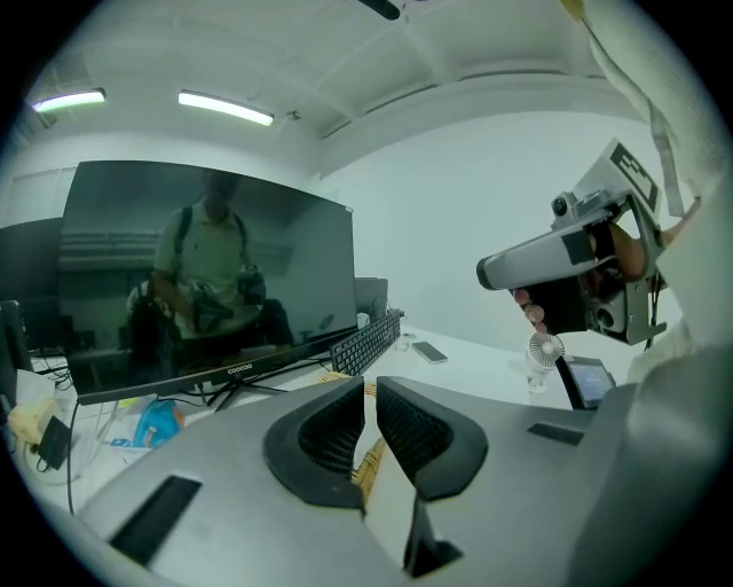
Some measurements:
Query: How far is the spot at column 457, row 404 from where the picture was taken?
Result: The spot at column 457, row 404 sits about 0.06m away.
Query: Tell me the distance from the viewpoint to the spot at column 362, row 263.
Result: Depth: 1.92m.
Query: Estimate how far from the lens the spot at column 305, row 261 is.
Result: The depth is 0.36m.
